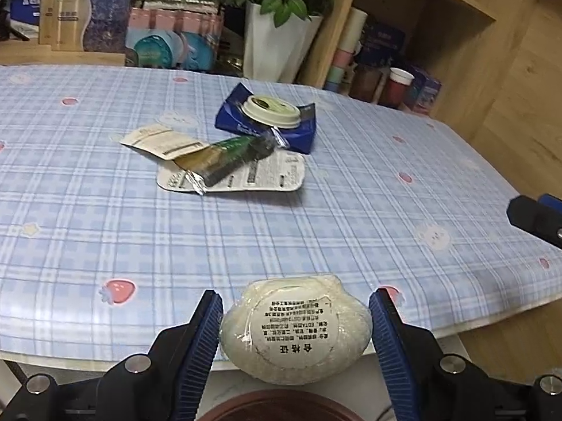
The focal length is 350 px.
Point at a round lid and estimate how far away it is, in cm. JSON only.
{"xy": [272, 112], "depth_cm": 49.7}
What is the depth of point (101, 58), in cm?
71.0
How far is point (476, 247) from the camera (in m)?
0.467
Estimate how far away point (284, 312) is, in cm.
11.5
